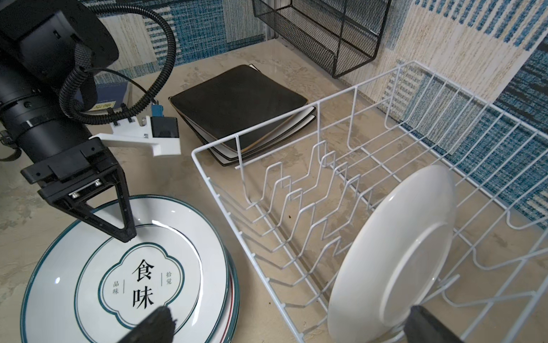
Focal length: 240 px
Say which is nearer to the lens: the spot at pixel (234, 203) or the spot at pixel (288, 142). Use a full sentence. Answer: Checking the spot at pixel (234, 203) against the spot at pixel (288, 142), the one with less depth is the spot at pixel (234, 203).
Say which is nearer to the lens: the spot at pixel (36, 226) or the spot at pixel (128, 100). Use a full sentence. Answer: Checking the spot at pixel (36, 226) against the spot at pixel (128, 100), the one with less depth is the spot at pixel (36, 226).
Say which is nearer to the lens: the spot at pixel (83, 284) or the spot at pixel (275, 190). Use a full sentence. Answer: Checking the spot at pixel (83, 284) against the spot at pixel (275, 190), the one with less depth is the spot at pixel (83, 284).
